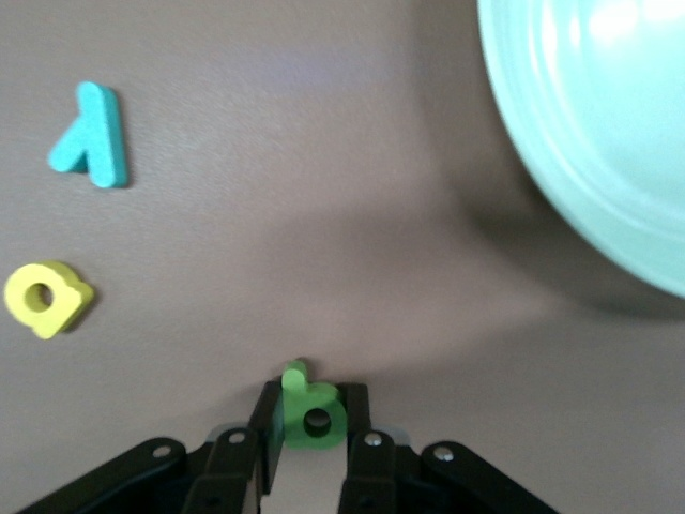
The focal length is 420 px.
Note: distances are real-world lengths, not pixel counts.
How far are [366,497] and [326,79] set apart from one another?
0.412ft

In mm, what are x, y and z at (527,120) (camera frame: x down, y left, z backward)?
(-40, -53, -120)

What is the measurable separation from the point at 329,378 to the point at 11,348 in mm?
125

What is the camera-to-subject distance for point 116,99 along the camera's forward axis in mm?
145

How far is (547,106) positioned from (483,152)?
0.024m

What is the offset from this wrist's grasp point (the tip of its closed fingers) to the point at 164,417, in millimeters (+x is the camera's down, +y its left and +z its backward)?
(3, 61, 0)

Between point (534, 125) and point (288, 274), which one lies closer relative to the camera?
point (534, 125)

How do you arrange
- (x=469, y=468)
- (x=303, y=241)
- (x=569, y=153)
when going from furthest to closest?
(x=303, y=241) > (x=569, y=153) > (x=469, y=468)

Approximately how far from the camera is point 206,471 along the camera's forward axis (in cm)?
10.4

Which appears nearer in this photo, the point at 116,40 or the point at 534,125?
the point at 534,125

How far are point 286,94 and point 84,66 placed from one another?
7.2 centimetres

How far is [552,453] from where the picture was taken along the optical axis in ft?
0.529

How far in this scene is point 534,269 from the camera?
5.90 inches

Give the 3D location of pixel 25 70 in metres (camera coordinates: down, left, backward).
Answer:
(-0.066, 0.113, -0.145)

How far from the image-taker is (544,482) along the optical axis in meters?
0.163

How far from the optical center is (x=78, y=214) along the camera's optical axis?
5.99 inches

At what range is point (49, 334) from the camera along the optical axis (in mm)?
152

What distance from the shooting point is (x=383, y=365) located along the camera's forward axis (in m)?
0.158

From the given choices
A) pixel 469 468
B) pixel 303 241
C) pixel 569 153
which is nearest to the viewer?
pixel 469 468

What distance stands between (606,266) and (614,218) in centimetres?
2.5

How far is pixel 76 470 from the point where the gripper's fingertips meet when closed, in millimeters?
103

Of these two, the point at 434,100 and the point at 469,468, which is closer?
the point at 469,468

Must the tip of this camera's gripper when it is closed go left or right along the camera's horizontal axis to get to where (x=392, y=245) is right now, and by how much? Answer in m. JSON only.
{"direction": "right", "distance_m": 0.028}

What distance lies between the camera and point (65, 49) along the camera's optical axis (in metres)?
0.143

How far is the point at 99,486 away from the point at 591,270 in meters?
0.164

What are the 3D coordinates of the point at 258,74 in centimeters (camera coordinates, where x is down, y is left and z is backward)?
(-6.4, 3.0, -14.3)

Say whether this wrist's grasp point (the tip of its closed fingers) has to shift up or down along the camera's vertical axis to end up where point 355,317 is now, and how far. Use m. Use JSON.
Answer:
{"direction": "up", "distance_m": 0.038}
